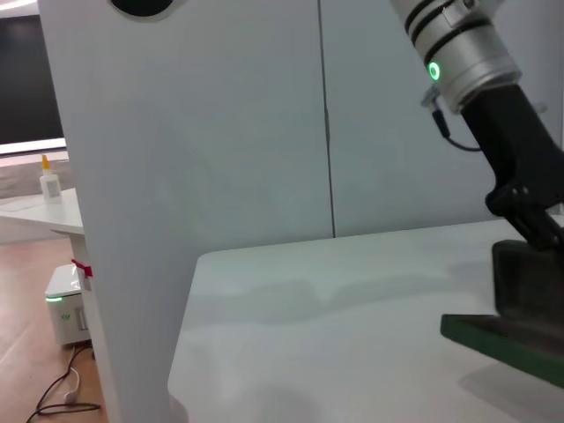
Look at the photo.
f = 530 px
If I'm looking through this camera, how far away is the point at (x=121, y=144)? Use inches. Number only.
29.4
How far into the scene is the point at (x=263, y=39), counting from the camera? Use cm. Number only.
73.4
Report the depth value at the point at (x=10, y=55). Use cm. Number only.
357.5
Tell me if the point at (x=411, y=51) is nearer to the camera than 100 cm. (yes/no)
Yes
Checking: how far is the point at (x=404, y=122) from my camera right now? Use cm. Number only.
80.1
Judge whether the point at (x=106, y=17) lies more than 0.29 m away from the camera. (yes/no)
Yes
